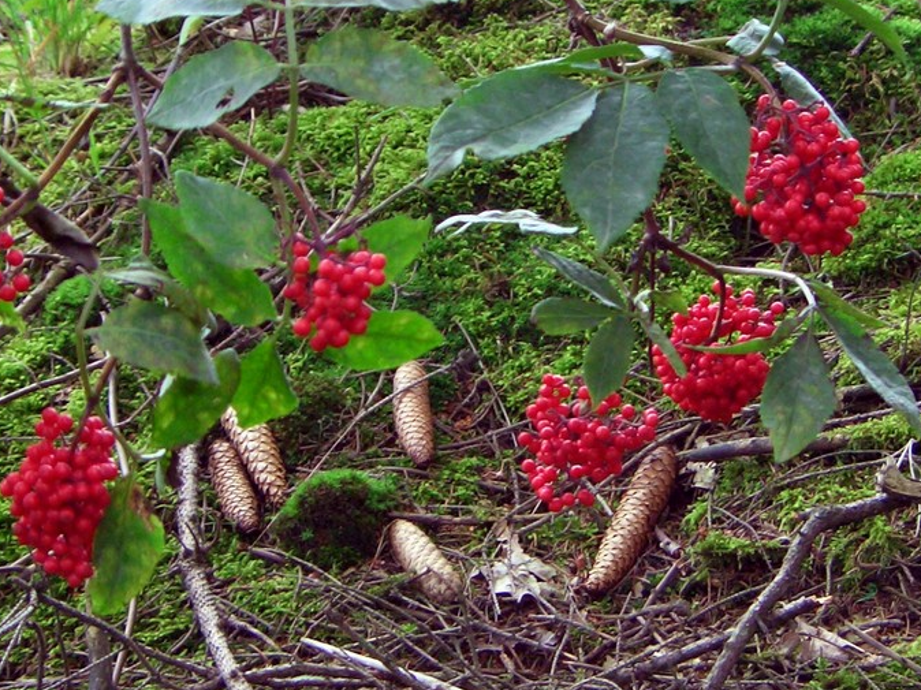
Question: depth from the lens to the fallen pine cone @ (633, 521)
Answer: Approx. 49.4 in.

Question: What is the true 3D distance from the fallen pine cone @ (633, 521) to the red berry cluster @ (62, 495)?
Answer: Approx. 18.5 in.

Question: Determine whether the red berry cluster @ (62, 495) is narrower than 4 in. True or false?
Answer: True.

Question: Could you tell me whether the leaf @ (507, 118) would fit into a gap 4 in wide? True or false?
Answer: True.

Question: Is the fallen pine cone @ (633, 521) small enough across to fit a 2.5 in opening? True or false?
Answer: True.

